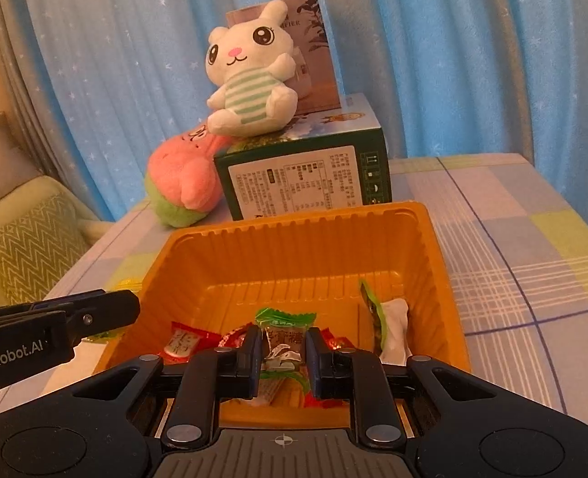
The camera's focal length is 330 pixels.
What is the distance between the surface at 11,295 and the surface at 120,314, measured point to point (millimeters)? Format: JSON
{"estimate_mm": 1196}

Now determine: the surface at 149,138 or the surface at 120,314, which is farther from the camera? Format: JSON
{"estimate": "surface at 149,138"}

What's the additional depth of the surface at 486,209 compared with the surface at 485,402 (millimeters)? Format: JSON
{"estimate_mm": 340}

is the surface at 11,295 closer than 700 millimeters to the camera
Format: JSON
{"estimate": false}

